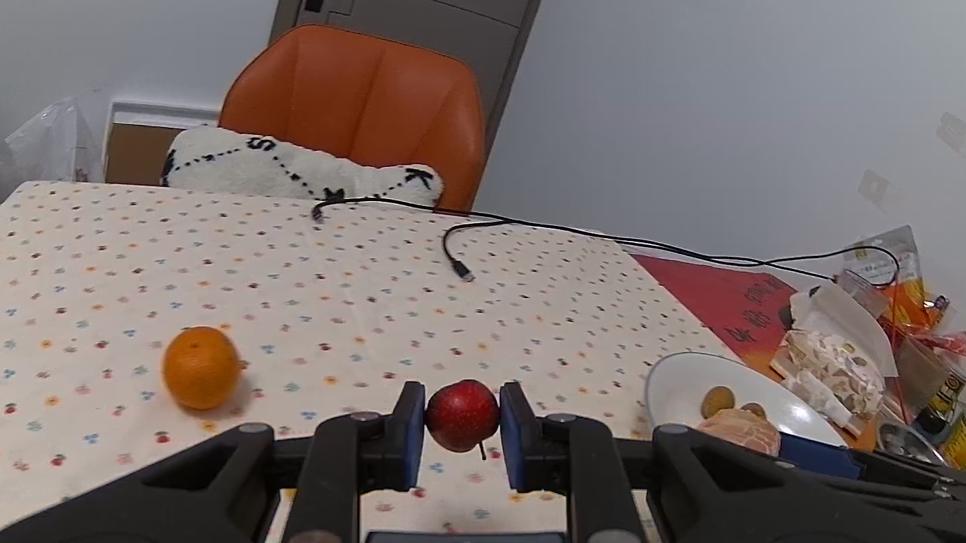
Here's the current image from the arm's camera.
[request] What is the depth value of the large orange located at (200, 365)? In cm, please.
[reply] 22.1 centimeters.
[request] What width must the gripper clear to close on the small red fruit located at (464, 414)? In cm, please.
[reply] Somewhere near 2.0 centimeters.
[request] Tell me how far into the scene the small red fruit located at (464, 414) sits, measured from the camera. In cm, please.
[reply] Somewhere near 13.6 centimeters.
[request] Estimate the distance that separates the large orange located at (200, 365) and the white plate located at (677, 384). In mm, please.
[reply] Around 316 millimeters, point to point.
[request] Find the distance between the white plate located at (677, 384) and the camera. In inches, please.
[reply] Roughly 13.8 inches.
